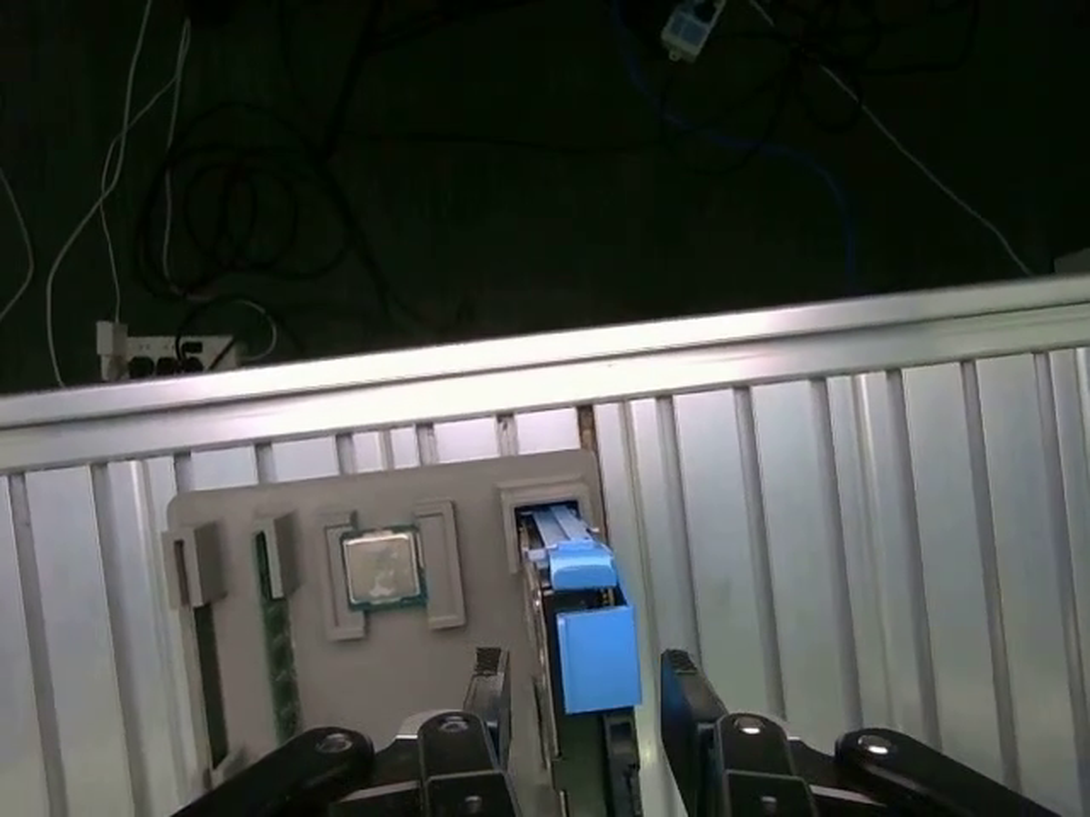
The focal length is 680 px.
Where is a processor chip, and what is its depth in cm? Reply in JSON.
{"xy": [380, 557], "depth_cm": 31.0}
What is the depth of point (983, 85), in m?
1.181
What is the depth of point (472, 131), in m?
1.140
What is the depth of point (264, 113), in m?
1.133
